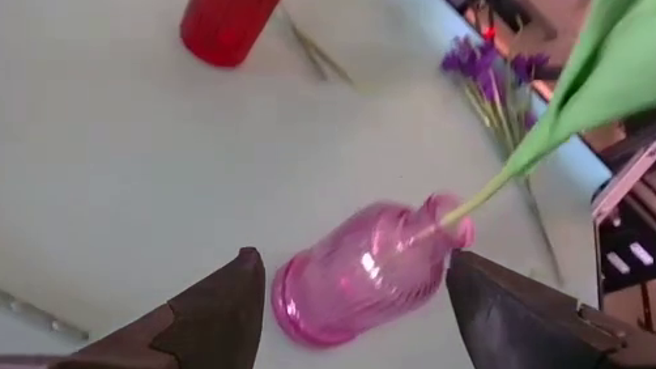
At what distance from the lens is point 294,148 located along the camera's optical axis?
0.349 metres

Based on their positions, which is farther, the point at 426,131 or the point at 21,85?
the point at 426,131

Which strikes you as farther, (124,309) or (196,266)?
(196,266)

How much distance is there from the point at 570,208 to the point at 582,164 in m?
0.114

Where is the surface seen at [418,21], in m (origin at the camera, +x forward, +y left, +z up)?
(0.623, -0.132, 0.237)

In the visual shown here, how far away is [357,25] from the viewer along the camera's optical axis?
51.3 centimetres

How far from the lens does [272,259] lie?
0.928 feet

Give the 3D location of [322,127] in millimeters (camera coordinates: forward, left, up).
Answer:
(382, 6, 51)

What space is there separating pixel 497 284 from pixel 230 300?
51 millimetres

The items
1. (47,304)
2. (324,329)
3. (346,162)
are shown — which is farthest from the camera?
(346,162)

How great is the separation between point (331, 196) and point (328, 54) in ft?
0.589

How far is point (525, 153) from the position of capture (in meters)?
0.129

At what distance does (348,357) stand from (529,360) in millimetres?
222

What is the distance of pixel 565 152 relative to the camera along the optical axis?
0.663 metres

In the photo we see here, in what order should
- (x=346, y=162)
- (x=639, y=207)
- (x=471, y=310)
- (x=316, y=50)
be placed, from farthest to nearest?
(x=639, y=207) → (x=316, y=50) → (x=346, y=162) → (x=471, y=310)

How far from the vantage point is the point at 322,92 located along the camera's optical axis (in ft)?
1.341

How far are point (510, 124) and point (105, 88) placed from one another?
49.7 cm

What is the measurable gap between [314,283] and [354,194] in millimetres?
134

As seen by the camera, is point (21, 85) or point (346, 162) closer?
point (21, 85)

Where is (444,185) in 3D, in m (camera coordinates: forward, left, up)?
(0.446, -0.123, -0.001)

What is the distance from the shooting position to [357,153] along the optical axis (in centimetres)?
39.1

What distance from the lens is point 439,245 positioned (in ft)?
0.655

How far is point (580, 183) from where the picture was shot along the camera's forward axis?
2.151ft
